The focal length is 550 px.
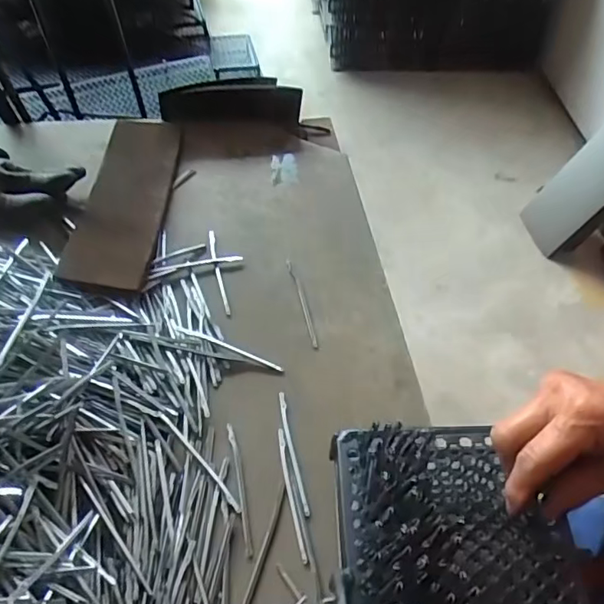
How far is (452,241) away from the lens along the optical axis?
1.251 m

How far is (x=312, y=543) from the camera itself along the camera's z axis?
42.1 centimetres

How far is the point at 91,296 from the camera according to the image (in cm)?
51.6

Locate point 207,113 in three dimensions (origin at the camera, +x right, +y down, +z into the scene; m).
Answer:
(-0.114, -0.228, 0.662)

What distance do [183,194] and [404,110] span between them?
1.127 meters

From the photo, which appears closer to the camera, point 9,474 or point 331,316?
point 9,474

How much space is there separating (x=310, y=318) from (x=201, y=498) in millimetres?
190

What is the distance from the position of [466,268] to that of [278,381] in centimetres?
83.4

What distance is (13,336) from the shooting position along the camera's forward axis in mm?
478

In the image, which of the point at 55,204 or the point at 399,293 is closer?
the point at 55,204

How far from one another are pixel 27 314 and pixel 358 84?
4.498 ft

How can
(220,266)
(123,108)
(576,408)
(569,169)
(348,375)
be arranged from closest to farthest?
(576,408) < (348,375) < (220,266) < (123,108) < (569,169)

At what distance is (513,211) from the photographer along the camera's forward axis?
1.322 meters

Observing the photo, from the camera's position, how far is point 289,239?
1.893ft

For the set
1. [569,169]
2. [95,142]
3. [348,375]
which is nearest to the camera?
[348,375]

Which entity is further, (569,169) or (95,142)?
(569,169)

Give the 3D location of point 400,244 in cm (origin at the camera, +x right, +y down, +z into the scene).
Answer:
(22.2, -13.1, 123.6)

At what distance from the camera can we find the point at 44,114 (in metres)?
1.001

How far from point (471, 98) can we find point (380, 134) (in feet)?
1.375

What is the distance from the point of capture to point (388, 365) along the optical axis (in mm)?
502

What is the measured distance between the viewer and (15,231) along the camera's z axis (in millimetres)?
580

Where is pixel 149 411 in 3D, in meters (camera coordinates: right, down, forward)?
(-0.131, 0.093, 0.468)

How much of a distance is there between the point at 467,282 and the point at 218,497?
0.898 m
